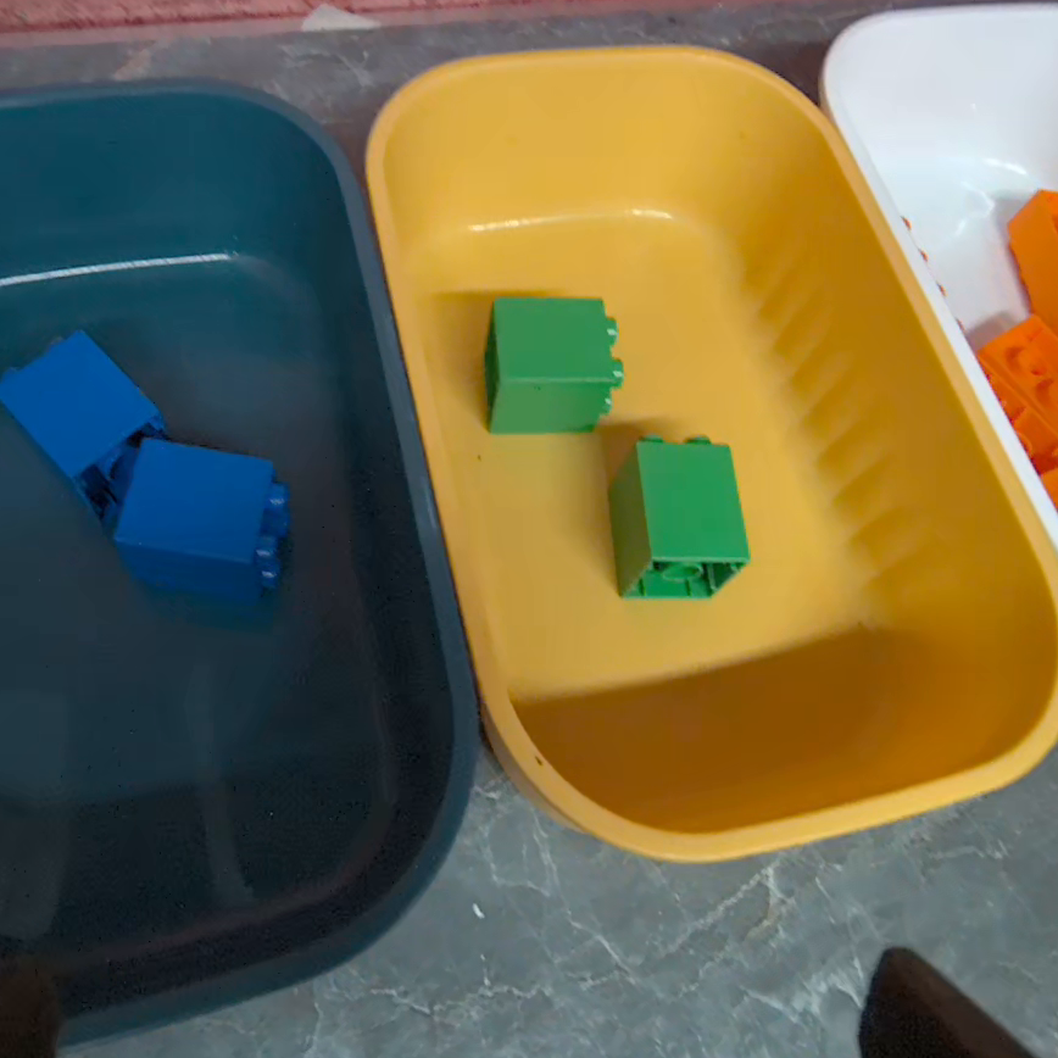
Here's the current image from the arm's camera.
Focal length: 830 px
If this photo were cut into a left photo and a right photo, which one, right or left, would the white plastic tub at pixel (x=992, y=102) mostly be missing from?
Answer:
left
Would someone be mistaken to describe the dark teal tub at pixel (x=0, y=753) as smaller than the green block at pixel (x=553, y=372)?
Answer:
yes
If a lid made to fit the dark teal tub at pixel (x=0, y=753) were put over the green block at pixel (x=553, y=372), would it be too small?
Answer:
no
